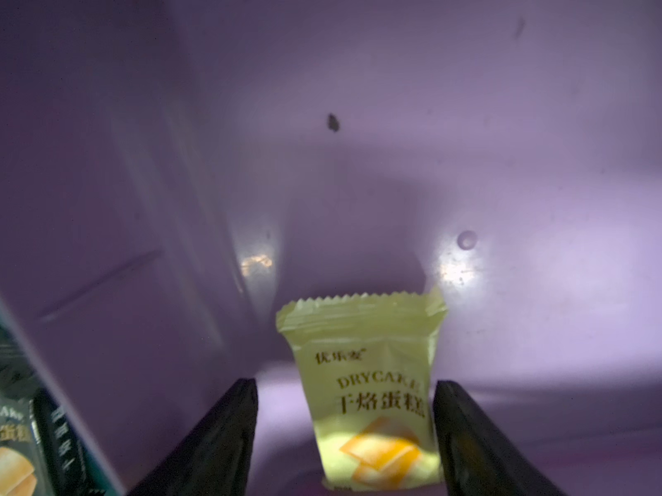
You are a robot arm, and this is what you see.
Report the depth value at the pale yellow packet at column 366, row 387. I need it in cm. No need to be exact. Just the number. 9
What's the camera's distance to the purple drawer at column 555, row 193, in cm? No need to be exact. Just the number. 8
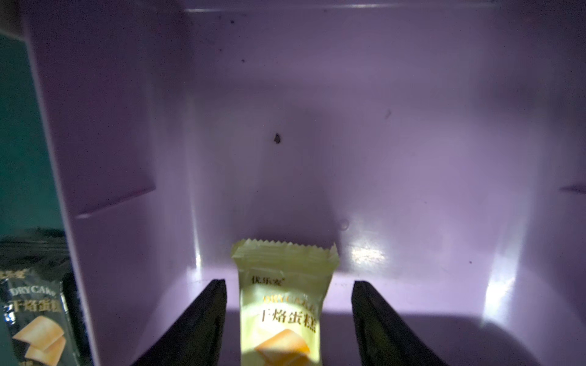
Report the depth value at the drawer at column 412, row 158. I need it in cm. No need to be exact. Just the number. 10
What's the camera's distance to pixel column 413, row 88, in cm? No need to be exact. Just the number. 10
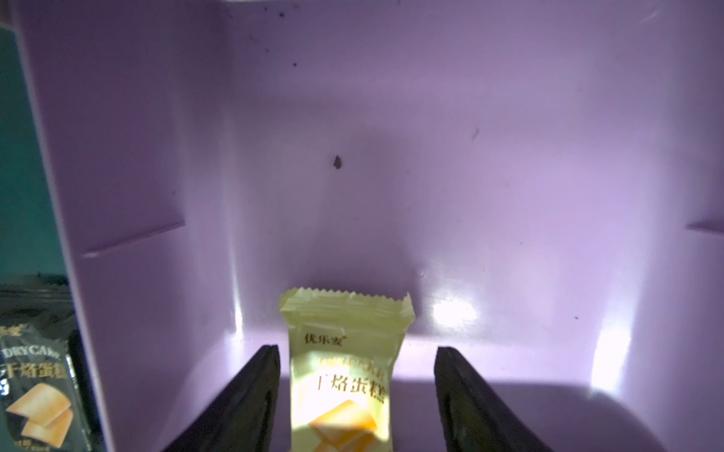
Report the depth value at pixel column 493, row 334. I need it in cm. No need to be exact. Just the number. 12
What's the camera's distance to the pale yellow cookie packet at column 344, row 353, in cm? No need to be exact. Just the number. 10
